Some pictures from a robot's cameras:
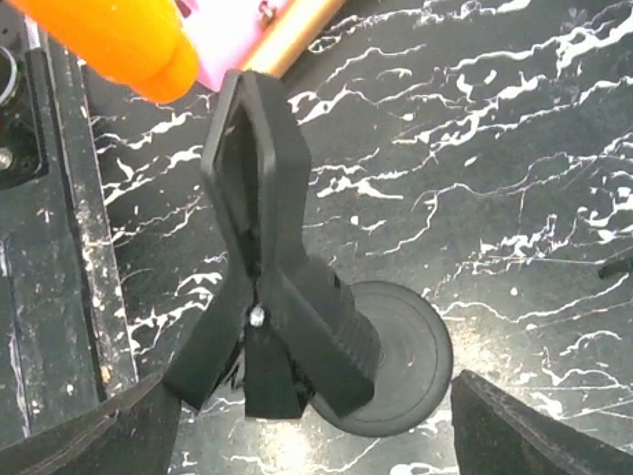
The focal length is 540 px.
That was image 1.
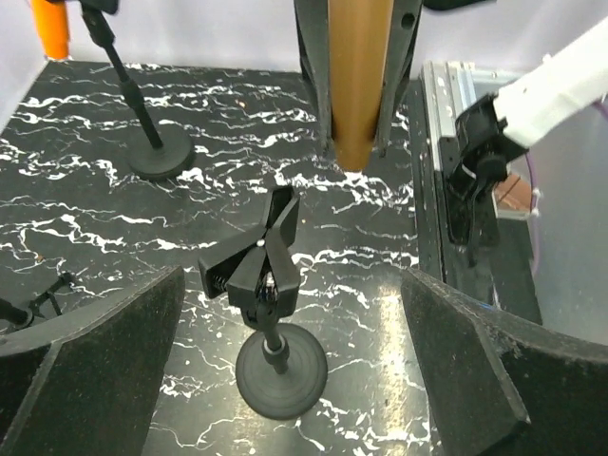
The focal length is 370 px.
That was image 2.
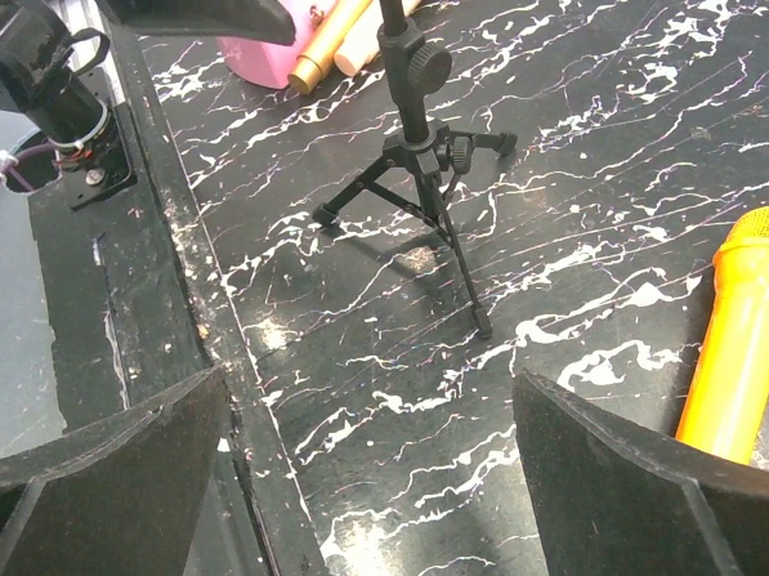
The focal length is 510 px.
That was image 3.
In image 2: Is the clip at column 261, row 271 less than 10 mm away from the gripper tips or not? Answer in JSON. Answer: {"result": false}
